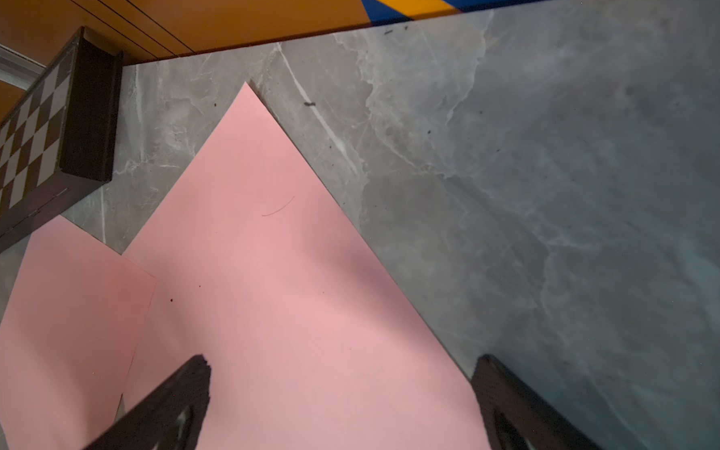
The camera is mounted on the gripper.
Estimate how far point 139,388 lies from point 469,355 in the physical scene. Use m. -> About 0.224 m.
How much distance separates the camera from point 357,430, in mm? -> About 124 mm.
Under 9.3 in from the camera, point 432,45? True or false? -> True.
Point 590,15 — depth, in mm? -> About 113 mm.
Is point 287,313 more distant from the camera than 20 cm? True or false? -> False.
